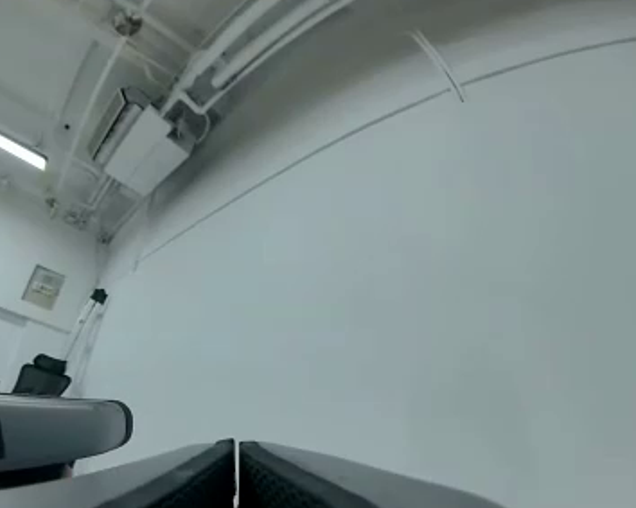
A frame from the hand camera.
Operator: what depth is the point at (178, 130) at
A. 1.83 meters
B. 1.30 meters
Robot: A. 1.83 meters
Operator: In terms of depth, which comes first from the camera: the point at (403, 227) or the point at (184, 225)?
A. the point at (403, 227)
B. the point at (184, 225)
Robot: A. the point at (403, 227)
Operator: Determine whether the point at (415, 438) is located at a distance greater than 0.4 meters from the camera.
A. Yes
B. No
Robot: A. Yes
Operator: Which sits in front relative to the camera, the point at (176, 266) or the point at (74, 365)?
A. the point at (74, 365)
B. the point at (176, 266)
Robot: B. the point at (176, 266)
